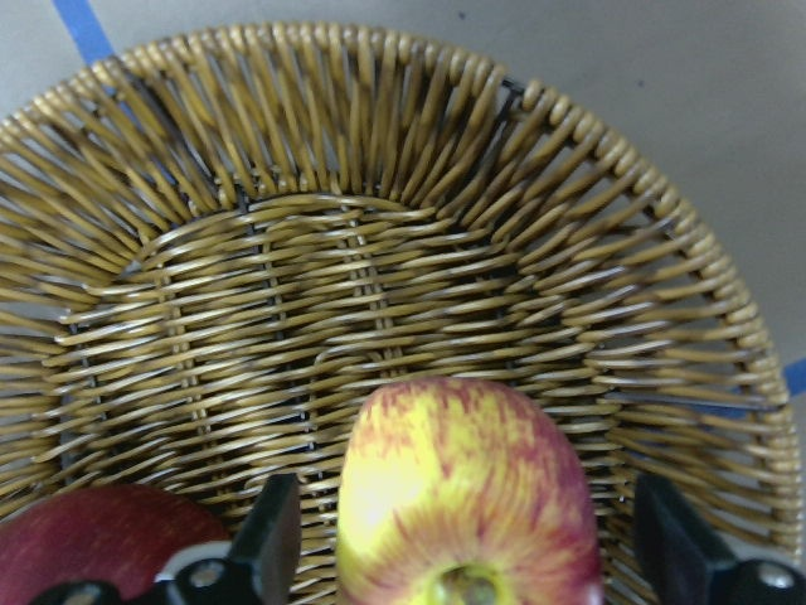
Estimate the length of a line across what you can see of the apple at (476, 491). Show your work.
Real size ≈ 5.4 cm
Edge pixels: (340, 491), (588, 491)
Size in pixels = 588 - 340 = 248 px
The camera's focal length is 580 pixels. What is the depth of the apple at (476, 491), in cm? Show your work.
Distance from the camera = focal length * real size / size in pixels = 580 * 5.4 / 248 = 12.6 cm
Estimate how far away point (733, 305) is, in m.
0.140
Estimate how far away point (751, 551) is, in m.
0.146
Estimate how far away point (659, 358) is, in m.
0.162
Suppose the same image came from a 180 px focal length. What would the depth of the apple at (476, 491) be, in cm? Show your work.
Distance from the camera = focal length * real size / size in pixels = 180 * 5.4 / 248 = 3.9 cm
